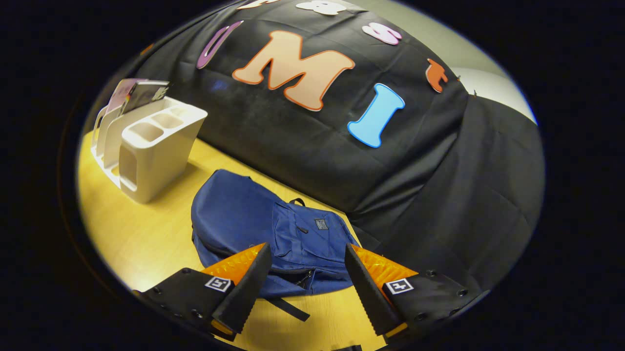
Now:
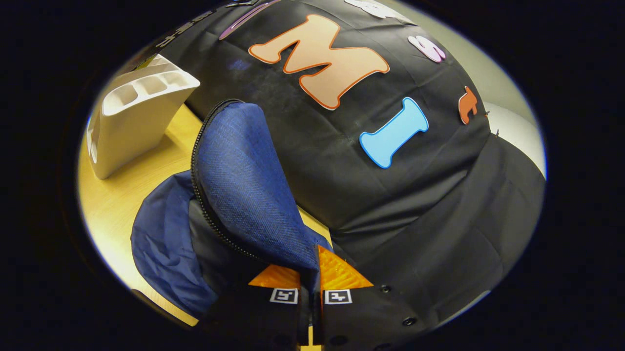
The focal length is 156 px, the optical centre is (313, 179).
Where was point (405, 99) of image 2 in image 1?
[376, 86]
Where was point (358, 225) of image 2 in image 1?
[371, 203]
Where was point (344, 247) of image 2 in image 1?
[364, 227]
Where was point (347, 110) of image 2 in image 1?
[330, 107]
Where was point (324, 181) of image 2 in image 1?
[329, 170]
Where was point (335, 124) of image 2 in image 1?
[324, 121]
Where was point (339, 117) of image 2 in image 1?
[325, 115]
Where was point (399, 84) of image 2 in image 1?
[367, 74]
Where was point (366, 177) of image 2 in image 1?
[363, 158]
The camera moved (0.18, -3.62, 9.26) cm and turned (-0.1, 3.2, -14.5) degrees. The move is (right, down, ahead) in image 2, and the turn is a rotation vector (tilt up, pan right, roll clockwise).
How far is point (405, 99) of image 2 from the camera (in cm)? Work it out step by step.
Match in image 1: (376, 86)
Lens distortion: too large to triangulate
Depth: about 41.5 cm
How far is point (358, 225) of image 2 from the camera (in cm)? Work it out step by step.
Match in image 1: (371, 203)
Lens distortion: too large to triangulate
Depth: about 63.0 cm
